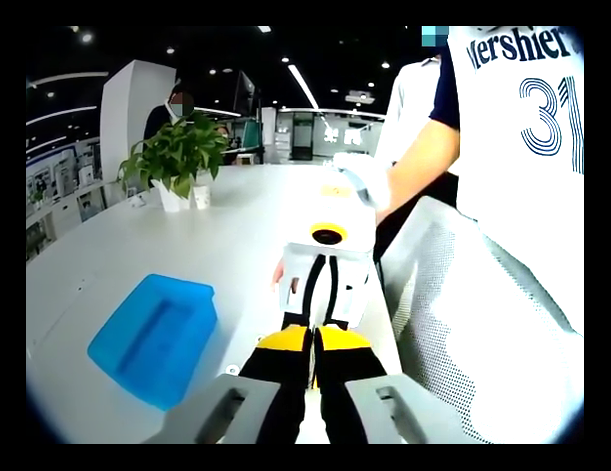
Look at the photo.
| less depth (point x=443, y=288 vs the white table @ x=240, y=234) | point x=443, y=288 |
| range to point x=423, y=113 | 42.1 cm |
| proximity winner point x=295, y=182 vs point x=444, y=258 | point x=444, y=258 |
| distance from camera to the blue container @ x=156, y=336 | 19.7 cm |
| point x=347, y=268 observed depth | 18.7 cm |
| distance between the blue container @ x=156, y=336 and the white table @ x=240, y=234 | 31.8 cm |
